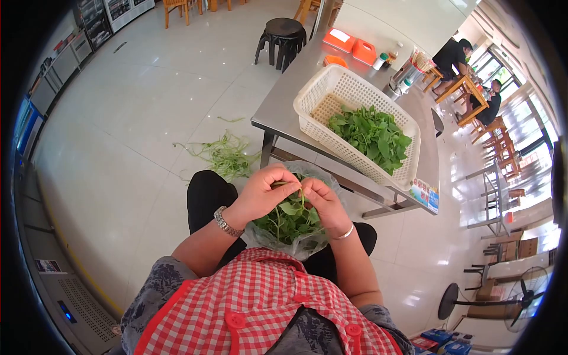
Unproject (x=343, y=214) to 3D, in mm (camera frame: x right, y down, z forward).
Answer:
(107, 62, 339)

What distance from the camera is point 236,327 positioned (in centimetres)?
14.4

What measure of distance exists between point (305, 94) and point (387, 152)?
281mm

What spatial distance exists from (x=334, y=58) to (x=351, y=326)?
875 mm

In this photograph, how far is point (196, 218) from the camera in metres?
0.479

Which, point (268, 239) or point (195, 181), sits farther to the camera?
point (268, 239)

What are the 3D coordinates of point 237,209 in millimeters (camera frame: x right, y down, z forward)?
(-87, 46, 298)

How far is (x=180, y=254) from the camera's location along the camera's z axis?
289 mm

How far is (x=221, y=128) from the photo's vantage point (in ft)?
3.425

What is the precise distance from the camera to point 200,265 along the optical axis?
0.941 ft

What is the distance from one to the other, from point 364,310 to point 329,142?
1.337 feet

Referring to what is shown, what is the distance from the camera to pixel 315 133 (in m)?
0.469

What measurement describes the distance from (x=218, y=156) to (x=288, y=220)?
0.642 m

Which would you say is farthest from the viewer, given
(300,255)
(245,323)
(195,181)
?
(300,255)

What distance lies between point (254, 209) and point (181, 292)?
0.178 m

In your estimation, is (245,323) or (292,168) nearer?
(245,323)

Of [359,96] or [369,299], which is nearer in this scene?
[369,299]

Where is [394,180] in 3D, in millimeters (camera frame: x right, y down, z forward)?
(268, -5, 409)

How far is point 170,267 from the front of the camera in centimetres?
21.8

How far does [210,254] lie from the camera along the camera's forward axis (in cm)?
29.8

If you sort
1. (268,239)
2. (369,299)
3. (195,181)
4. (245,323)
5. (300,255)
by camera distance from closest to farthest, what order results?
1. (245,323)
2. (369,299)
3. (195,181)
4. (268,239)
5. (300,255)

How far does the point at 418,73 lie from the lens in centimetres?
60.7

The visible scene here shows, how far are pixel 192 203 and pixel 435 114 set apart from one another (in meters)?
1.720
